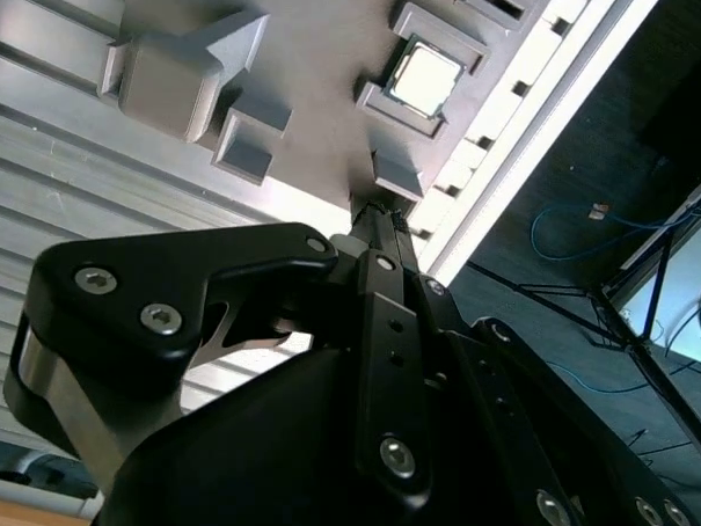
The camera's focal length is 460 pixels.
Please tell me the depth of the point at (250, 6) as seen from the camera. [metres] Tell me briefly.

The estimated depth of the point at (250, 6) from the camera is 0.259 metres.

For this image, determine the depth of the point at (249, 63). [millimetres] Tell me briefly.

The z-distance from the camera to the point at (249, 63) is 275 millimetres.

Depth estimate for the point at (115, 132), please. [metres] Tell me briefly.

The range from the camera to the point at (115, 132) is 0.305 metres.

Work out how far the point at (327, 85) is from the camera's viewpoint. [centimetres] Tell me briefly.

The point at (327, 85) is at a depth of 28.3 centimetres.

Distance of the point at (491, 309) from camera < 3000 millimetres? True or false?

true

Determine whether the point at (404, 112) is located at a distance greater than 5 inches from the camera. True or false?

true

